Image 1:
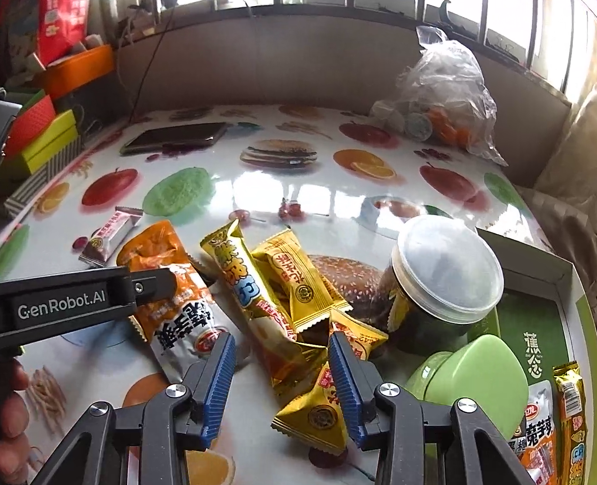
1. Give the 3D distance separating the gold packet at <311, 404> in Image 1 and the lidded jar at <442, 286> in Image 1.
85 mm
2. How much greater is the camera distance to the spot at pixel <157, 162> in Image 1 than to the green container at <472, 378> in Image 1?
238 mm
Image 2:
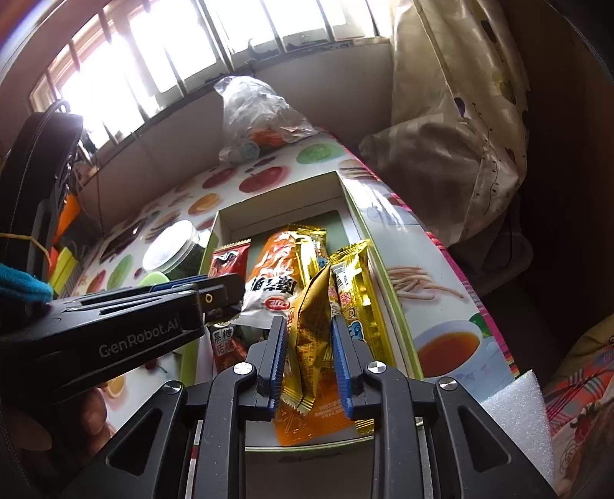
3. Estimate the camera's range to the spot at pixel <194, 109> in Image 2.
483 mm
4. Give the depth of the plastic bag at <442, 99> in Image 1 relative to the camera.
333 mm
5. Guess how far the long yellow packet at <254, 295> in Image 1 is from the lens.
151 mm
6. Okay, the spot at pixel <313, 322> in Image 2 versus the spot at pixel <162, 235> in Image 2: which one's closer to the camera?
the spot at pixel <313, 322> in Image 2
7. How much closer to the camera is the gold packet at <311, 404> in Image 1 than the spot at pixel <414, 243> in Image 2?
79 mm
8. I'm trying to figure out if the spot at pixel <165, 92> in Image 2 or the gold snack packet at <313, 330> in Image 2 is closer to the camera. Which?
the gold snack packet at <313, 330> in Image 2
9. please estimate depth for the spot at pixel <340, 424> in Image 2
112 mm
